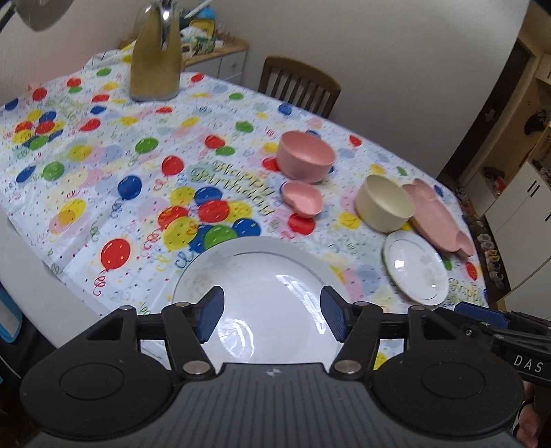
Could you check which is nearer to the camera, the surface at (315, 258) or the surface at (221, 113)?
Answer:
The surface at (315, 258).
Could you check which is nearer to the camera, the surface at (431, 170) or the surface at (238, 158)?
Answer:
The surface at (238, 158).
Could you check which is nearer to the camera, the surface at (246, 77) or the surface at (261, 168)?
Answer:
The surface at (261, 168).
